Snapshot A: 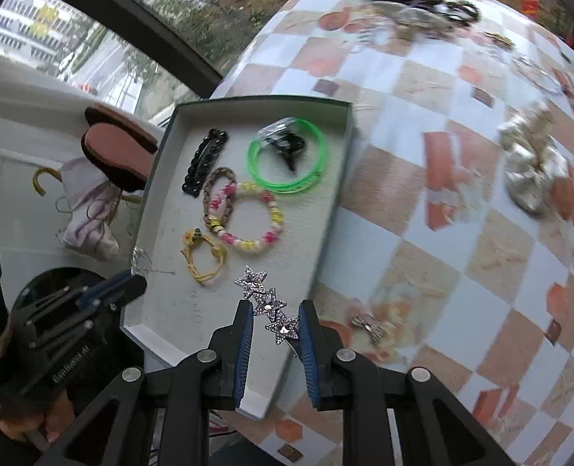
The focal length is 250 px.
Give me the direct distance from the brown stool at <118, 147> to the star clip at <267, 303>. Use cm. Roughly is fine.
52

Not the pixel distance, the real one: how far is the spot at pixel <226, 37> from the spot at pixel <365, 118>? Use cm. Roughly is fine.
202

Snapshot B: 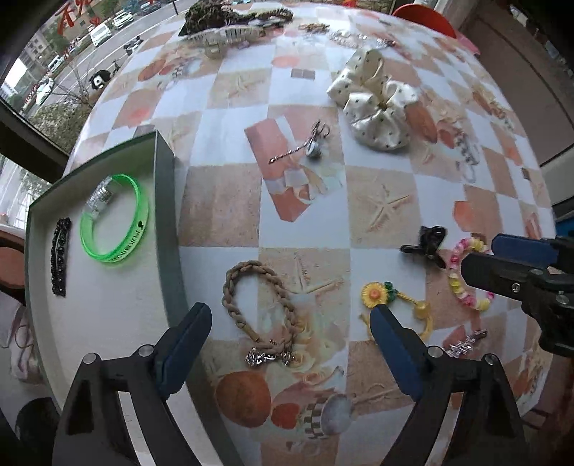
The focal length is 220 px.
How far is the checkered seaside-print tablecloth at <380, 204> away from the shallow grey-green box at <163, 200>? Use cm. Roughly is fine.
16

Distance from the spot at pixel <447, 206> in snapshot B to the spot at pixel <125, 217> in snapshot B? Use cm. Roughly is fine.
28

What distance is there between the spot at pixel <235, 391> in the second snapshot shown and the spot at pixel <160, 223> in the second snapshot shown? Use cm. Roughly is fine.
13

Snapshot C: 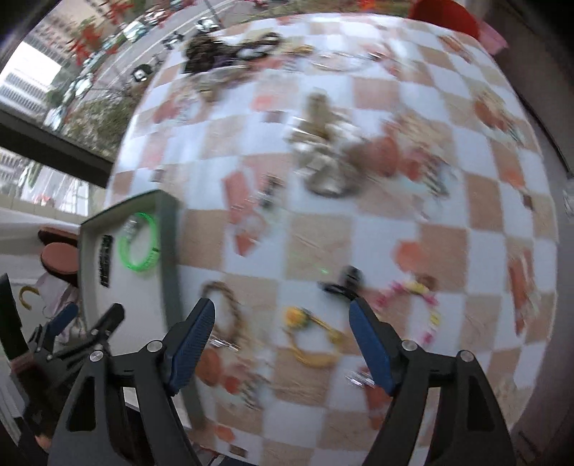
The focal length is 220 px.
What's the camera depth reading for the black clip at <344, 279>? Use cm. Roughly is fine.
19

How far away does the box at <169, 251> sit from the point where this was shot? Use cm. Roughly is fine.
23

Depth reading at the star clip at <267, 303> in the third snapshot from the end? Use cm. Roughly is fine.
12

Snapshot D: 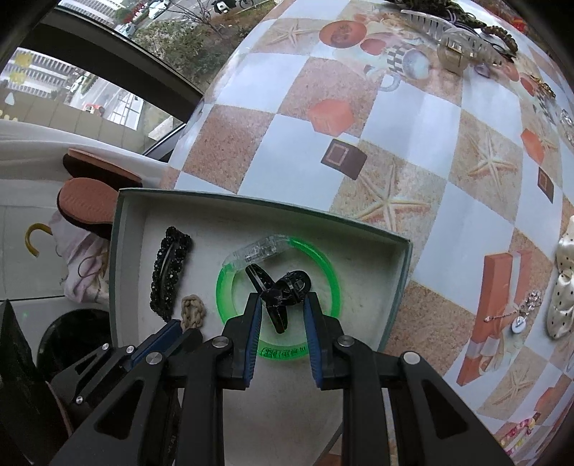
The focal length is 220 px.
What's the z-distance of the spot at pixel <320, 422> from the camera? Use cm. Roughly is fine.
12

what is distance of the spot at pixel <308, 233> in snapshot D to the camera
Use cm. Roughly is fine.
13

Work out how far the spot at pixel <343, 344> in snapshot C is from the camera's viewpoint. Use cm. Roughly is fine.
19

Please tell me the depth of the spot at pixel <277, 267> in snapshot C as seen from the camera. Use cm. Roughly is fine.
21

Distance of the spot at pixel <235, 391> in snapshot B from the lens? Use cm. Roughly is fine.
13

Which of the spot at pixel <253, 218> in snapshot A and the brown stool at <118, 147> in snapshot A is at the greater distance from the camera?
brown stool at <118, 147> in snapshot A

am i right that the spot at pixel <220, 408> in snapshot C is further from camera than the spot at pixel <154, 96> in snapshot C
No

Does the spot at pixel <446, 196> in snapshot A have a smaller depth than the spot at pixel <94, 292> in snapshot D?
Yes

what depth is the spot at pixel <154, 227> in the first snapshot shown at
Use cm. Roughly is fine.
28

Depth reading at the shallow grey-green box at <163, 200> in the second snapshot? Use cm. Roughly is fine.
13

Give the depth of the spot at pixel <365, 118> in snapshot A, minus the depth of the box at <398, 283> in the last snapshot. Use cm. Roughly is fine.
13

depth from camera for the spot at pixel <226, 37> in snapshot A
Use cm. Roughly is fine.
150

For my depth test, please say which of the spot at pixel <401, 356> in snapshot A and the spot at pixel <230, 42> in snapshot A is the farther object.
spot at pixel <230, 42> in snapshot A

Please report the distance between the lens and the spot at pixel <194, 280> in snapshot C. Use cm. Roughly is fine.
23

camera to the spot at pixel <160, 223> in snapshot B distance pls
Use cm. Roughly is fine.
13

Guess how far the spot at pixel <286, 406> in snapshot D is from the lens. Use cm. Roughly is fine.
13

